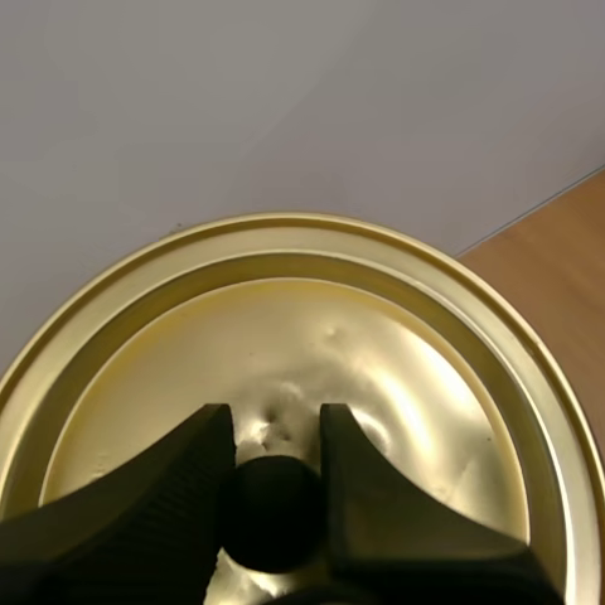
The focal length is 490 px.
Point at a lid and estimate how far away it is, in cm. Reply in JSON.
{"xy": [274, 315], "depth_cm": 14.9}
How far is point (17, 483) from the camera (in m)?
0.13
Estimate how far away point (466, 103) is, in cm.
28.8
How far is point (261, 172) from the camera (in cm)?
23.4
